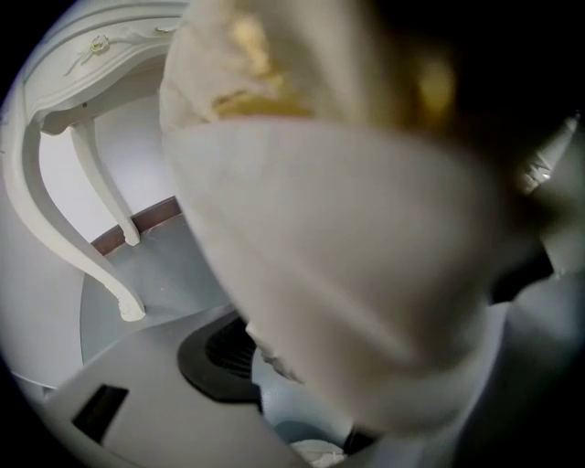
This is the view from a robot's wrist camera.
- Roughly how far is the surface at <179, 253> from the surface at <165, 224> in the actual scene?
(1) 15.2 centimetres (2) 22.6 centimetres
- (2) 22.6 centimetres
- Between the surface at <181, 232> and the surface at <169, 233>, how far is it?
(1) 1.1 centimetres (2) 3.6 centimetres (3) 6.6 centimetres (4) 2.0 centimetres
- (3) 6.6 centimetres
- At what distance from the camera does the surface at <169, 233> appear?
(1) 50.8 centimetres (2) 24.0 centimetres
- (1) 50.8 centimetres
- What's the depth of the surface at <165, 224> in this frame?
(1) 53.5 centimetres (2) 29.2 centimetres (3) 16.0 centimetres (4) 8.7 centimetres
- (1) 53.5 centimetres
